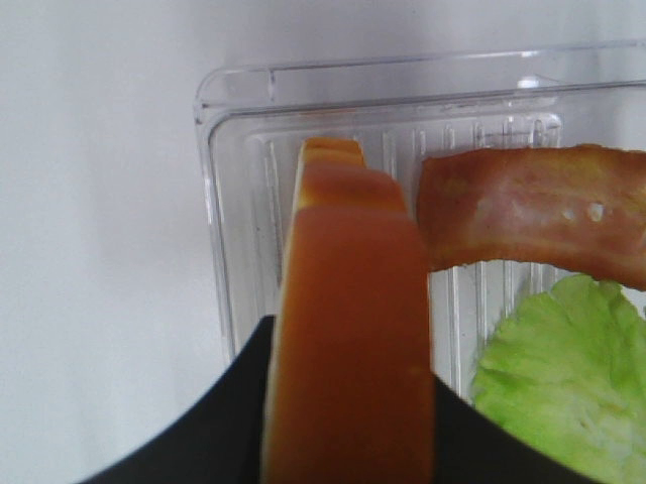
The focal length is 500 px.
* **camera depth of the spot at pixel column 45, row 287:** 18.0 centimetres
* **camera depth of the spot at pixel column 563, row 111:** 18.6 centimetres
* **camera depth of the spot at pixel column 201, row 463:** 6.3 centimetres
